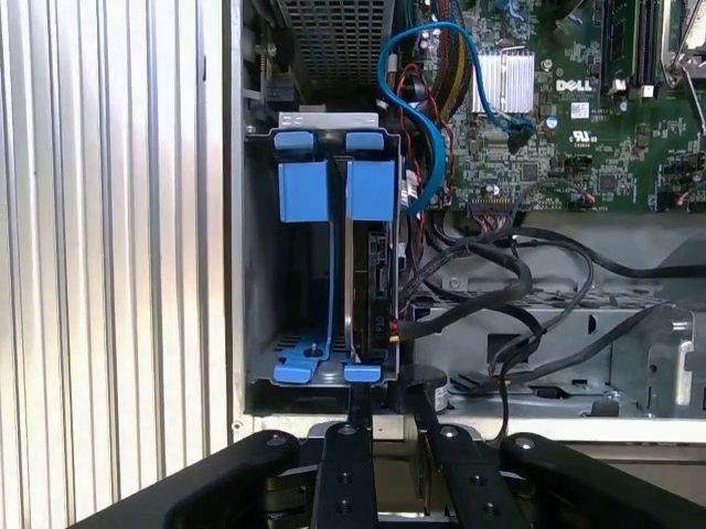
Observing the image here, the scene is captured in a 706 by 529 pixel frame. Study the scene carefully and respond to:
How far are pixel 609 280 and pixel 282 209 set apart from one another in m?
0.27

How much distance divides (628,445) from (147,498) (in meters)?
0.19

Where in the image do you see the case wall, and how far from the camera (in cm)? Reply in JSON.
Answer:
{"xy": [299, 423], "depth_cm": 18.5}

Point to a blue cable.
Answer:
(438, 153)

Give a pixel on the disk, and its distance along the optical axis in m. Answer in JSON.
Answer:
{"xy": [374, 287], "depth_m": 0.200}

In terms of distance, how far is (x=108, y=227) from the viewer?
35.1 cm

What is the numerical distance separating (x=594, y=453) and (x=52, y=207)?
405mm

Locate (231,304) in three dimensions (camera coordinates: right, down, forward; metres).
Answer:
(-0.052, 0.015, 0.188)

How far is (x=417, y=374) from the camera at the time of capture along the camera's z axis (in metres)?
0.22

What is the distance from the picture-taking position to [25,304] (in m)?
0.36

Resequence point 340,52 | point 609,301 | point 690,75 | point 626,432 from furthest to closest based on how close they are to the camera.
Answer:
point 690,75, point 609,301, point 340,52, point 626,432

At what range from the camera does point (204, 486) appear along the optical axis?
3.29 inches

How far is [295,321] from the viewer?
1.064ft

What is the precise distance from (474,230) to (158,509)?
29.3cm

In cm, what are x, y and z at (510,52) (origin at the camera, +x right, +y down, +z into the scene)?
(11.5, -15.9, 31.5)

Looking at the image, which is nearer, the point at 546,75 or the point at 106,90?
the point at 546,75

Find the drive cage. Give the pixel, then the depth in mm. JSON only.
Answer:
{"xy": [256, 332], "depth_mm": 219}

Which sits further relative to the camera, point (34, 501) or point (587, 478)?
point (34, 501)

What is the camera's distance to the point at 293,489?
0.319 ft

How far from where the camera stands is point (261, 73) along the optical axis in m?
0.20

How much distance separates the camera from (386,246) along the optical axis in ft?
0.65
